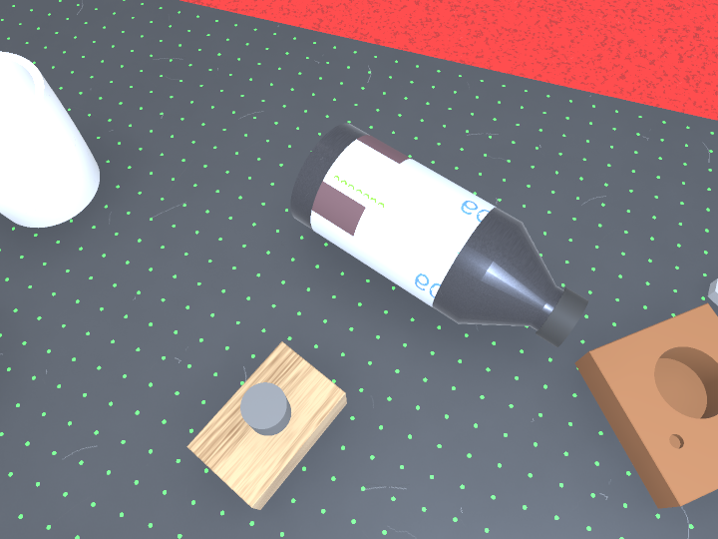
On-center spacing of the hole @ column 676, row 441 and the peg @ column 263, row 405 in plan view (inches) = 8.1
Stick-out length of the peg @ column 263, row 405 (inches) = 0.7
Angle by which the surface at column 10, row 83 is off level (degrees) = 89
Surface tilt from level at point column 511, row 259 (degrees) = 32
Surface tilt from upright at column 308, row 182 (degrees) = 47
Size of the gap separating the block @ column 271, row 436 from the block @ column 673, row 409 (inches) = 5.3
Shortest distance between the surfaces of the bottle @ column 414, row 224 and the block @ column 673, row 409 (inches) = 0.6
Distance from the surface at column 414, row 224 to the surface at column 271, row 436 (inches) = 5.1
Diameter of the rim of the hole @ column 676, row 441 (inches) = 0.3
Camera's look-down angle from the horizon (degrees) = 64
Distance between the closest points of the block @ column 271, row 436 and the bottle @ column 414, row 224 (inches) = 2.5
